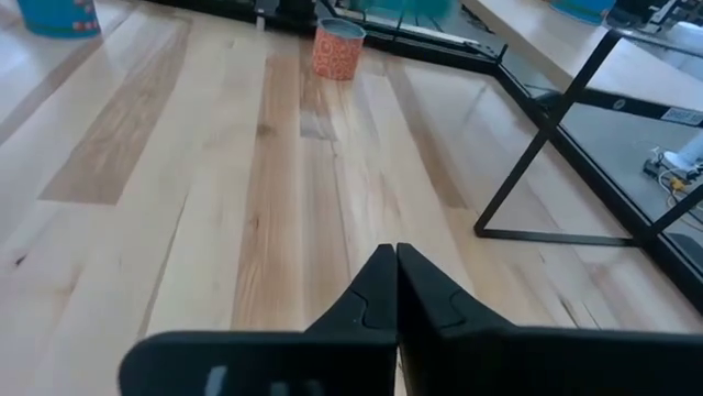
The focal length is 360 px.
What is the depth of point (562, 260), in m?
0.327
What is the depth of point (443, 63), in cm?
62.6
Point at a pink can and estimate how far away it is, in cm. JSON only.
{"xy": [341, 36], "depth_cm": 44.1}
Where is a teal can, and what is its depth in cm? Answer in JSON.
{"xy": [57, 18], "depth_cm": 37.0}
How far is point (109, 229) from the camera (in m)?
0.235
